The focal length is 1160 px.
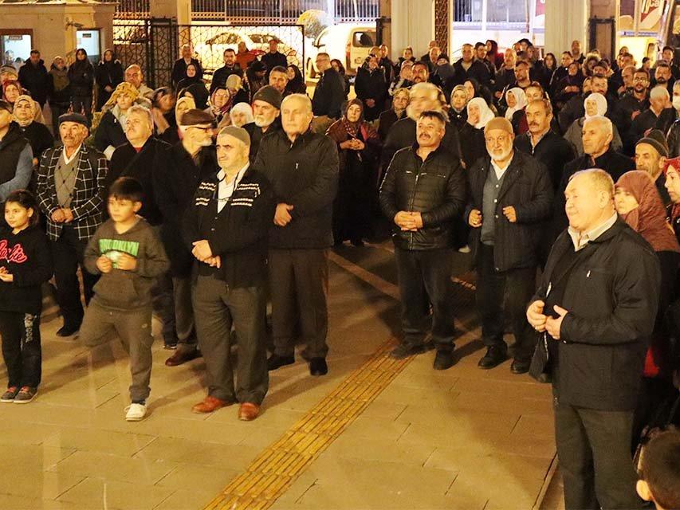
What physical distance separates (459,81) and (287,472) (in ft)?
48.7

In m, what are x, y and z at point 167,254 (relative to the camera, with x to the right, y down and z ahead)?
(-1.22, 0.00, 8.24)

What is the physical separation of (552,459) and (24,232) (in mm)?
3789

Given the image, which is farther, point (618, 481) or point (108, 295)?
point (108, 295)

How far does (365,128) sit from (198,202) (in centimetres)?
556

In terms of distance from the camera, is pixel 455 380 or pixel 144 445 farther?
pixel 455 380

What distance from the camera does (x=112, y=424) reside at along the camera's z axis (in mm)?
7389

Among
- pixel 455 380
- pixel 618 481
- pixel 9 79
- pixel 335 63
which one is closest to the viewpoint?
pixel 618 481

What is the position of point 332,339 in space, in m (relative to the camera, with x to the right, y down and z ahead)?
(-0.06, 0.70, 9.50)

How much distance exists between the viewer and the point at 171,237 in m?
8.31

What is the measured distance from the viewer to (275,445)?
6983mm

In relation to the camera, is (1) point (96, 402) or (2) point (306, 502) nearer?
(2) point (306, 502)

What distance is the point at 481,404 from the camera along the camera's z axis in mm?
7729

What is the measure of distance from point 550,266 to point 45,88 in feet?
57.4

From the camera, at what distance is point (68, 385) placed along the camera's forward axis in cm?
824

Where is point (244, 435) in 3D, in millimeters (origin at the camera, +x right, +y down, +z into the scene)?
(-590, 1115, 7178)

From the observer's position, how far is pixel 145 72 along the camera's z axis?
27.2 m

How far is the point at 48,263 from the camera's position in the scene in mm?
7853

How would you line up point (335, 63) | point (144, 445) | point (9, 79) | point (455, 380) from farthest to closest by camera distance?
point (335, 63)
point (9, 79)
point (455, 380)
point (144, 445)

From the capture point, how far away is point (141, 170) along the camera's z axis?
28.1 ft

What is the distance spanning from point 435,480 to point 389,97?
13855 millimetres

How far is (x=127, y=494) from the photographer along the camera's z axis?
6.25 meters

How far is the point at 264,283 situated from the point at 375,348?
5.98 feet
